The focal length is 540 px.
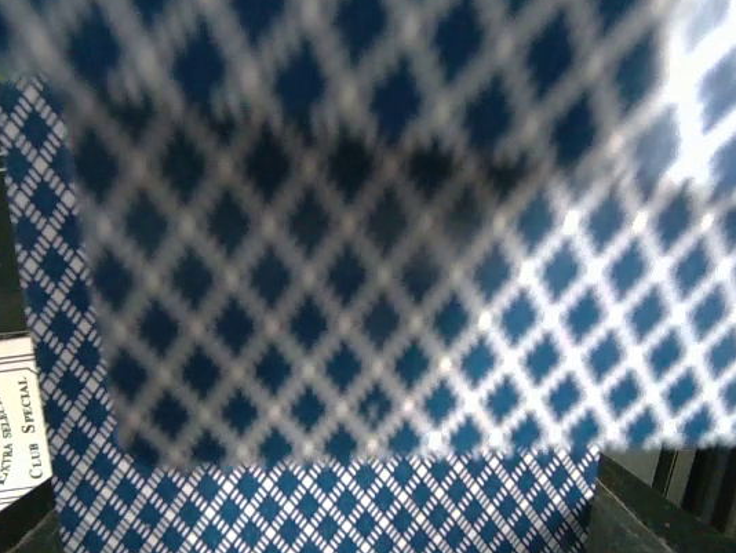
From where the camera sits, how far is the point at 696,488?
243mm

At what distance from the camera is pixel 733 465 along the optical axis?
9.40 inches

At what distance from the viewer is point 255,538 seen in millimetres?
58

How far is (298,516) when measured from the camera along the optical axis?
0.196 ft

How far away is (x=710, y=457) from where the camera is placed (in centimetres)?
24.2

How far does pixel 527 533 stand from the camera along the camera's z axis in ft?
0.23

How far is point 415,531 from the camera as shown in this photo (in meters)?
0.06

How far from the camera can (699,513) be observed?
9.54 inches
